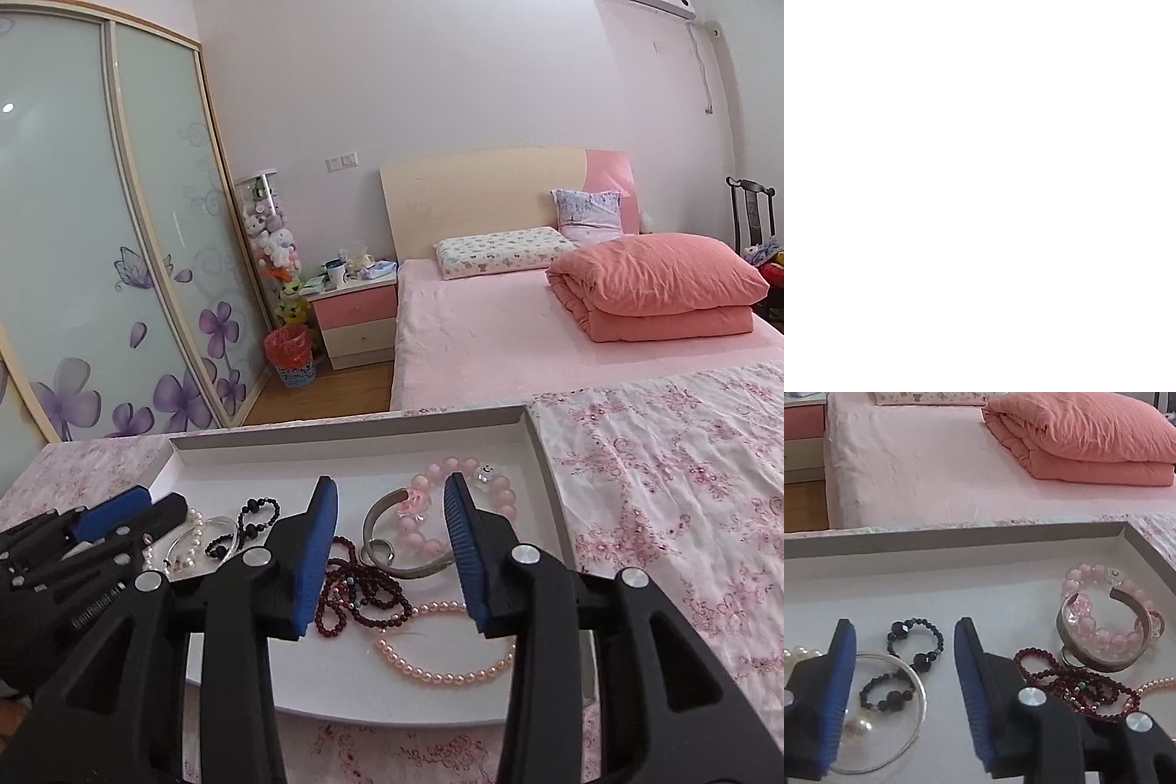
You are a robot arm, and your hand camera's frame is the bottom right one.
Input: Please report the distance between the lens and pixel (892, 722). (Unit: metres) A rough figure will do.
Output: about 0.17 m
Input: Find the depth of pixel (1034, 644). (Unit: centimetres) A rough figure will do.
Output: about 23 cm
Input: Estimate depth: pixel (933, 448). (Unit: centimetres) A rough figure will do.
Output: about 116 cm
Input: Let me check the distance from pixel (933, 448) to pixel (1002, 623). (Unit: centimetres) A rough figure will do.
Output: about 106 cm
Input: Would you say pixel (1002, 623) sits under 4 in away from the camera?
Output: no
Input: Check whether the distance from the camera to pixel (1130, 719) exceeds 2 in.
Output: yes
